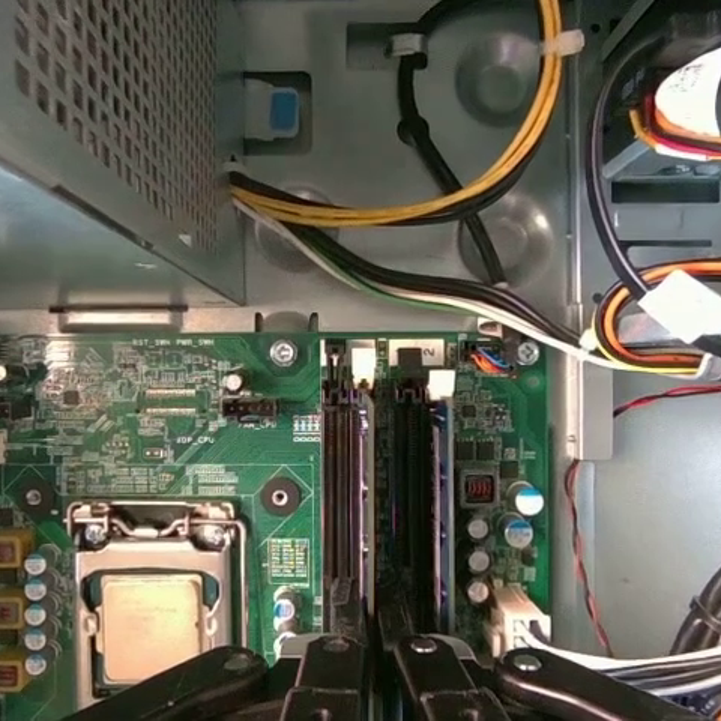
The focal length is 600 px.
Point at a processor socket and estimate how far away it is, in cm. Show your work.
Pixel: (155, 622)
Opposite edges: (76, 605), (245, 595)
Apparent span = sqrt((245 - 76)**2 + (605 - 595)**2) = 169 px
Real span ~ 5.0 cm
Depth = focal length * real span / apparent span = 600 * 5.0 / 169 = 17.8 cm
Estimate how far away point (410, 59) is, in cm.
18.6
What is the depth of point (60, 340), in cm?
18.1
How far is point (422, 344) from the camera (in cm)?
17.2
